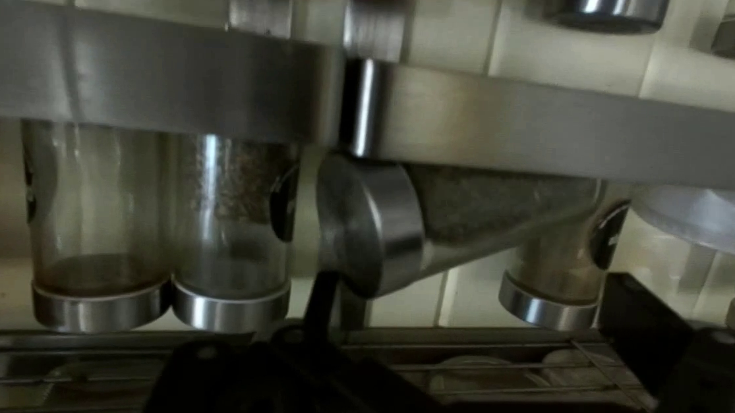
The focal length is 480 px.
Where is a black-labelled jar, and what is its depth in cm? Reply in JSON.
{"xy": [236, 174], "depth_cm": 16.0}
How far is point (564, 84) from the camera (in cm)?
22.5
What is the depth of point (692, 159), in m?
0.152
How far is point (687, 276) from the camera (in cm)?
28.2
